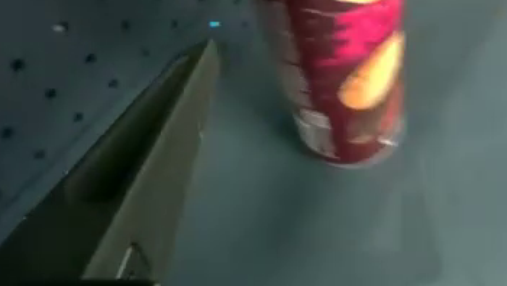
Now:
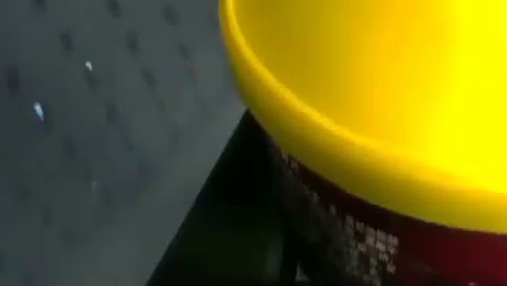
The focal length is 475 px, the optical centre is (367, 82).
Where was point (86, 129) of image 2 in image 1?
[192, 20]
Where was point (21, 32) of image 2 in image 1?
out of view
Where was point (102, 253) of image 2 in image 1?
[209, 120]
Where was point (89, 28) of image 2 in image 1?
out of view
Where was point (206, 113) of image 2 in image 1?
hidden
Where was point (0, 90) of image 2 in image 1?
out of view
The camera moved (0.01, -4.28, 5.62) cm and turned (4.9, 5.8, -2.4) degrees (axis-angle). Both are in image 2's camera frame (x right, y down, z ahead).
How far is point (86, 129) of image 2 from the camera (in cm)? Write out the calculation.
Match in image 1: (192, 20)
Lens distortion: small
Corrected for the turn = (192, 20) rotated by (-4.9, -5.8, 2.4) degrees = (139, 51)
Shift in y = 51 - 129 = -78 px
Pixels from centre = 51 - 82 = -31 px
Depth = (focal length * move down - pixels from centre * move ahead) / shift = (475 * (-4.28) - (-31) * 5.62) / (-78) = (-2033 - (-174.22)) / (-78) = -1858.78 / (-78) = 23.8 cm
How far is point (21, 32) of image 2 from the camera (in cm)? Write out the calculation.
Match in image 1: out of view, so can't triangulate
Depth: about 19.3 cm
